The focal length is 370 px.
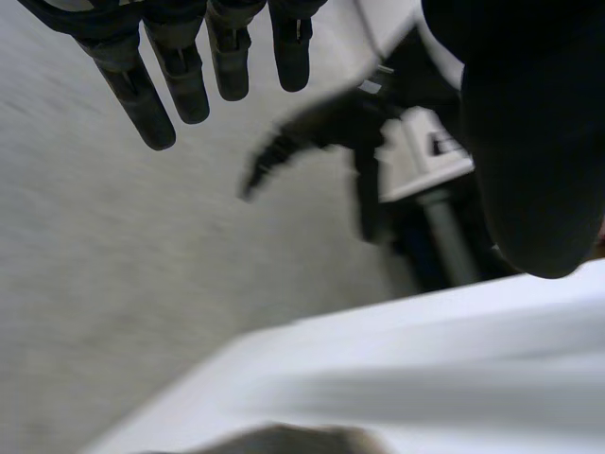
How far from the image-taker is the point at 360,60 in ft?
7.398

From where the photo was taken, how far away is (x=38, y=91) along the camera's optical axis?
0.700m

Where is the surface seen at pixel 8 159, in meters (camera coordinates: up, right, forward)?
(0.121, -0.503, 0.626)

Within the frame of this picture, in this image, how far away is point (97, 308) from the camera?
0.670 metres

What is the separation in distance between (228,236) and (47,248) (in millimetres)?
422

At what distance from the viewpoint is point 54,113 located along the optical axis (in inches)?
28.02

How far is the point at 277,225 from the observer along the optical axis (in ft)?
3.802

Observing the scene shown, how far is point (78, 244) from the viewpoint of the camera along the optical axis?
0.676 metres

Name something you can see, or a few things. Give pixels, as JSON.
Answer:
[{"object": "tan garment", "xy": [285, 441]}]

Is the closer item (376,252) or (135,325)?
(135,325)

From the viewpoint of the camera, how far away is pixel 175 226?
85.7 centimetres

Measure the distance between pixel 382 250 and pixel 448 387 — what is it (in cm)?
138.2

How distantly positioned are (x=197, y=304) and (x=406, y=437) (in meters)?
0.620

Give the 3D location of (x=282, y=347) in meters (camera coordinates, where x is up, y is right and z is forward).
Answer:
(-0.216, -0.039, 0.683)

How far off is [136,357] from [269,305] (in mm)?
399

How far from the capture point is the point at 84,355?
0.631 m

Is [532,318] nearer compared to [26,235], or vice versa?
[532,318]

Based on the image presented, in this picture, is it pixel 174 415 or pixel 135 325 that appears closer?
pixel 174 415
